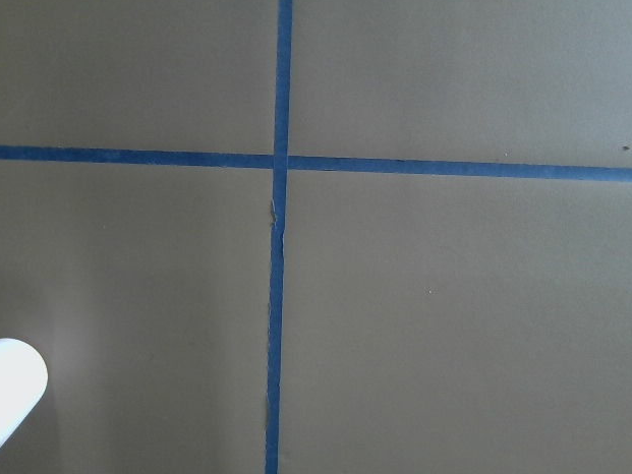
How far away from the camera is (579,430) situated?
379 mm

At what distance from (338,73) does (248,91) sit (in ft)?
0.216

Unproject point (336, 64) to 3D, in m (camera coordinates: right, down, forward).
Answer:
(0.015, -0.124, 0.339)

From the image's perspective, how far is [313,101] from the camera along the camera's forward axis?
0.341 m

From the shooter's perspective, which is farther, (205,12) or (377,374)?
(377,374)

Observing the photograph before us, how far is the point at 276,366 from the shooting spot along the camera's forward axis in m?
0.362

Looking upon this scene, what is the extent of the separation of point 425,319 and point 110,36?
30.9cm

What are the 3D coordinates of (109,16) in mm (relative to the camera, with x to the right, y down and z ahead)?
(-145, -154, 329)

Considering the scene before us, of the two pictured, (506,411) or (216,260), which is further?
(506,411)

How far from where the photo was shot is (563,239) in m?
0.361

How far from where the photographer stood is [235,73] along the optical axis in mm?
337

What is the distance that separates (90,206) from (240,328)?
0.141 m

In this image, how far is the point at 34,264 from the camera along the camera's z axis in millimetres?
345

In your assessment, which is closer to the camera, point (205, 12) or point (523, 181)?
point (205, 12)

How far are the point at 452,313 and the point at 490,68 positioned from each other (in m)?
0.185

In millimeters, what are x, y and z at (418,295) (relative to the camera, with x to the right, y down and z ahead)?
(79, 45, 361)

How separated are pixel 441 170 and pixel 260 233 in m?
0.143

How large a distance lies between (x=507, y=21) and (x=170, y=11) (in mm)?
242

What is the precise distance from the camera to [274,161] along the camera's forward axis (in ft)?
1.130

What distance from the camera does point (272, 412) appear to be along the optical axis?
14.41 inches

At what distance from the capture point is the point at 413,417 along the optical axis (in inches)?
14.63
